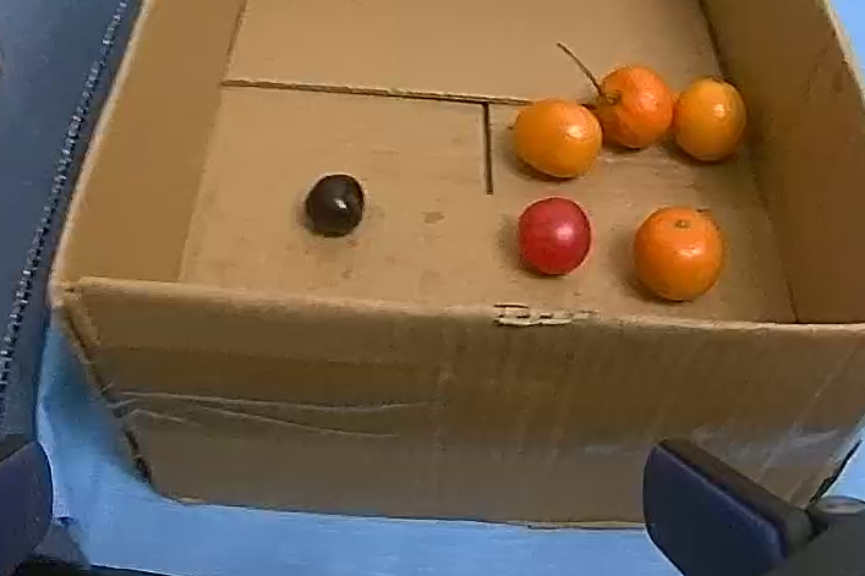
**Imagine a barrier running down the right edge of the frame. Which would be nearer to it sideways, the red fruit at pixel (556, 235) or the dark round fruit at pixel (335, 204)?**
the red fruit

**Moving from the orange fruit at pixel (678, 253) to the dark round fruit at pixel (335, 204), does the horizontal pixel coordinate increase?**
no

